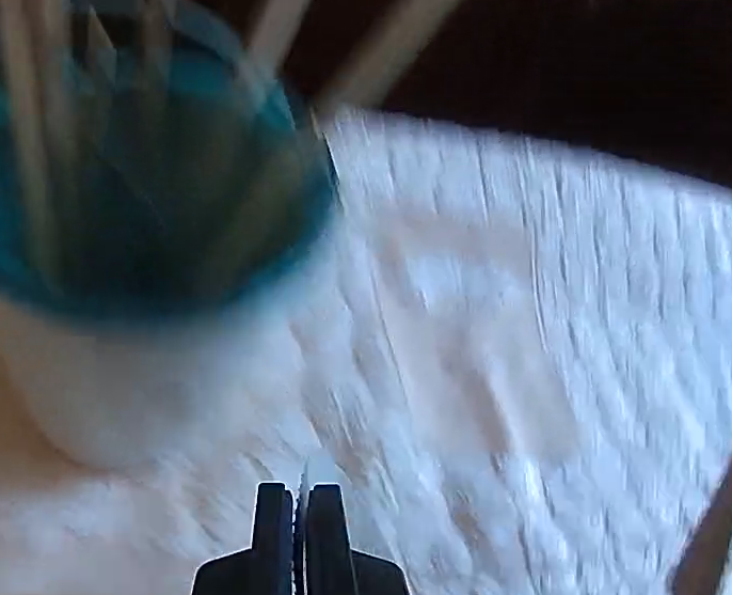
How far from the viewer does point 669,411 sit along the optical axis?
0.354m

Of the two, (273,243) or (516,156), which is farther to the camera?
(516,156)

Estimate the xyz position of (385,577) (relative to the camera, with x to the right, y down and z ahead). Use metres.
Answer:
(0.004, 0.042, 0.093)

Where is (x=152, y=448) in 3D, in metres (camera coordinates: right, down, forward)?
(-0.074, 0.052, 0.216)

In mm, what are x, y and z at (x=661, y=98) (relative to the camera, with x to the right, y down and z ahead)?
(466, -314, 926)

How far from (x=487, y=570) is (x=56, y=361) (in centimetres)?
18.7

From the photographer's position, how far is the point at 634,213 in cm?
40.6

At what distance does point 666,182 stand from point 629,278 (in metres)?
0.094

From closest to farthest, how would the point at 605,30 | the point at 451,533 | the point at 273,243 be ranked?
the point at 273,243, the point at 451,533, the point at 605,30

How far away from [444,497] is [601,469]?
0.095 meters

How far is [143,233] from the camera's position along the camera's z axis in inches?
7.98

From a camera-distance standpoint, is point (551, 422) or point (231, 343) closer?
point (231, 343)

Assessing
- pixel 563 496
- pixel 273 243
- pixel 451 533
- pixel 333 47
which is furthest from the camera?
pixel 333 47

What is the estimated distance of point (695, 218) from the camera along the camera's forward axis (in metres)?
0.431

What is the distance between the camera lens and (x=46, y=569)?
0.194 metres

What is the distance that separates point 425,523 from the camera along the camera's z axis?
0.841 feet

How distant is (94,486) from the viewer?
0.732 feet

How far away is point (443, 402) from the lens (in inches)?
11.84

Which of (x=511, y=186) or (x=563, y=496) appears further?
(x=511, y=186)

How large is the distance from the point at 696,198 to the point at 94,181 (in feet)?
1.356

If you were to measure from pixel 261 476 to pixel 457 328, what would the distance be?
0.436ft

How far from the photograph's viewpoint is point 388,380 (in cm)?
29.9

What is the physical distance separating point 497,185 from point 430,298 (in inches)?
3.20
